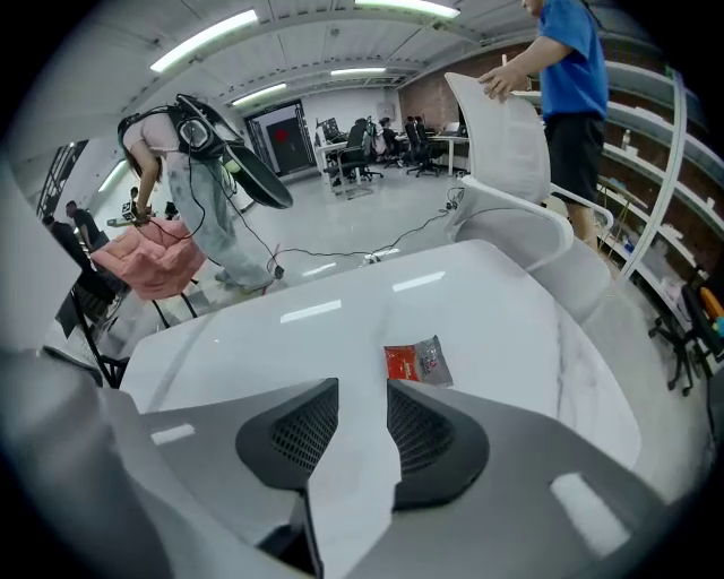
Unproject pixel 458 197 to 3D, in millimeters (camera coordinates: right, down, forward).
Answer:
(1003, -1020, 1503)

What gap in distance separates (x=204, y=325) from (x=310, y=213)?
2050 millimetres

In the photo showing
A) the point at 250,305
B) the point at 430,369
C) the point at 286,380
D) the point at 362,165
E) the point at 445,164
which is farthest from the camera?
the point at 445,164

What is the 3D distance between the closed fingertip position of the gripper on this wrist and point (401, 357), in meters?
0.096

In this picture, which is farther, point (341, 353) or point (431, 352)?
point (341, 353)

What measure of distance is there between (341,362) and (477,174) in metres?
0.521

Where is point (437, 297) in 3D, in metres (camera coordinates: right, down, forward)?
(0.111, 0.004, 0.241)

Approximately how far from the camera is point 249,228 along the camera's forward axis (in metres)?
2.060

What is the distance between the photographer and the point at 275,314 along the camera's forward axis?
26.6 centimetres

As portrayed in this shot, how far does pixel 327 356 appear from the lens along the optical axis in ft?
0.676

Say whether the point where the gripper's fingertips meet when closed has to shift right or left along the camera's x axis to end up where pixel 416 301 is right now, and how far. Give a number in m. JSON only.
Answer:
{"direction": "right", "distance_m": 0.087}

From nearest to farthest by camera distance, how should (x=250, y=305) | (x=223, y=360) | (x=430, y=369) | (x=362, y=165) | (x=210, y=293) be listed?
(x=430, y=369), (x=223, y=360), (x=250, y=305), (x=210, y=293), (x=362, y=165)

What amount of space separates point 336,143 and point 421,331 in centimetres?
319.4

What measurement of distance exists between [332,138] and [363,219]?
1865 millimetres

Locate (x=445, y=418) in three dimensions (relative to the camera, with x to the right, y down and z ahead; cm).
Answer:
(3.6, 5.3, 6.0)

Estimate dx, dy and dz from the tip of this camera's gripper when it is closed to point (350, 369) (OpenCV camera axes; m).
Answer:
(-0.007, 0.034, 0.085)

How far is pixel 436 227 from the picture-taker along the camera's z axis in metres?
1.260

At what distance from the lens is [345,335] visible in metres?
0.224

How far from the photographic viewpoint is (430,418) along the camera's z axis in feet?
0.209

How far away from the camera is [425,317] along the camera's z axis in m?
0.223

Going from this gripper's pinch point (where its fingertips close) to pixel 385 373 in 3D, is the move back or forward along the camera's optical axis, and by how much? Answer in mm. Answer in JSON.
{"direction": "forward", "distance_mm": 75}

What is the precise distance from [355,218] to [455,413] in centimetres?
173.5

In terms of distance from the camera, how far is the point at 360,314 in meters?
0.243

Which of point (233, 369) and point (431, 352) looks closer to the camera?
point (431, 352)

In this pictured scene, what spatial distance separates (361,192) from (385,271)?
2.470 m

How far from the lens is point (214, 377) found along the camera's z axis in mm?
198

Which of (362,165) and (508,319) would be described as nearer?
(508,319)
